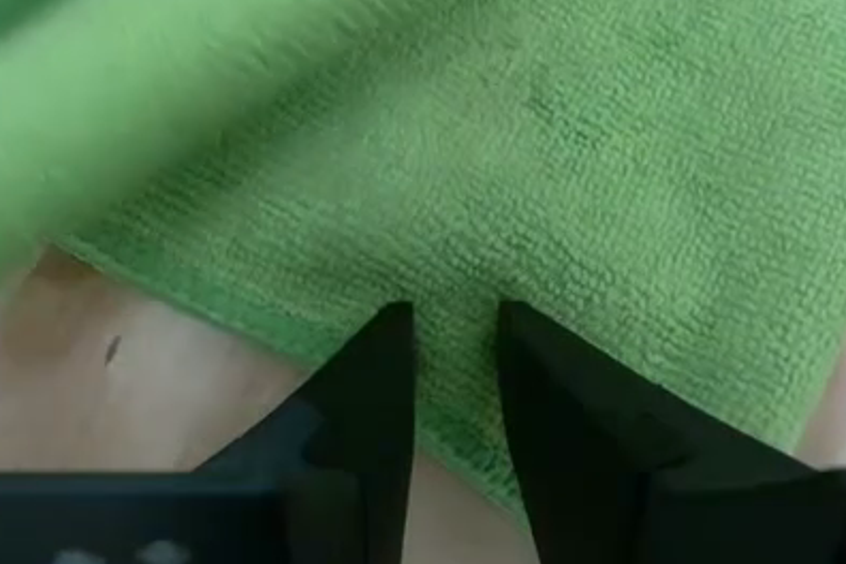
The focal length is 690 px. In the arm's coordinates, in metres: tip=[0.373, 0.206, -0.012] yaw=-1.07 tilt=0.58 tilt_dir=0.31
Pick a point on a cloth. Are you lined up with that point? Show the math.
Cloth: at (453, 347)
Going straight down, the gripper lands at: (447, 335)
Offset right in the picture ≈ -0.001 m
Offset up in the picture ≈ -0.003 m
Picture right, in the arm's axes = (cos(yaw), sin(yaw)) = (cos(-1.07), sin(-1.07)) = (0.480, -0.877)
Picture up, in the arm's axes = (-sin(yaw), cos(yaw)) = (0.877, 0.480)
Move = offset right · picture right + offset up · picture up = -0.001 · (0.480, -0.877) + (-0.003) · (0.877, 0.480) = (-0.003, -0.001) m
Target = tip + move = (0.373, 0.206) + (-0.003, -0.001) = (0.370, 0.205) m
Length of the move = √((-0.003)² + (-0.001)²) = 0.003 m
Lined up (within 0.02 m)? 0.003 < 0.02, so yes
